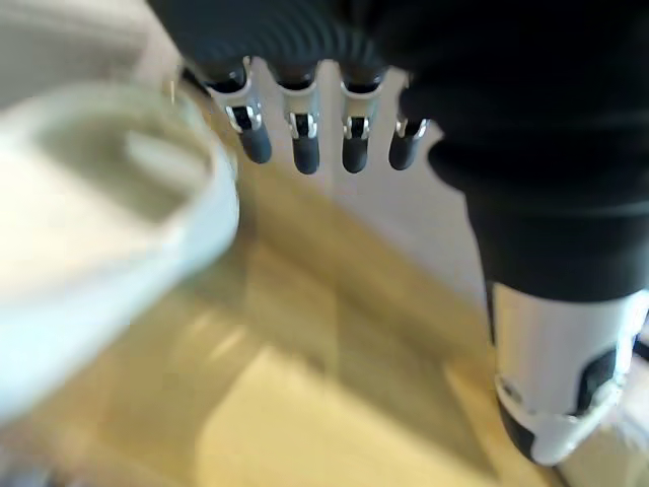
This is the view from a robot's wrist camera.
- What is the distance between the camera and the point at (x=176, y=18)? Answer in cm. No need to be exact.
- It's roughly 7 cm from the lens.
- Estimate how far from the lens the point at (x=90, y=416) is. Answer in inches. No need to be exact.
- Depth: 5 in.
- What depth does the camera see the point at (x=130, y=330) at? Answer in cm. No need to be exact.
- It's about 16 cm away.
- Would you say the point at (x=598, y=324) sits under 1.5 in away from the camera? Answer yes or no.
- No.
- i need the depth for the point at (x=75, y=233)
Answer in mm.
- 152 mm.
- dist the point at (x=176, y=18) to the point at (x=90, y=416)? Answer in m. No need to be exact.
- Looks like 0.16 m.
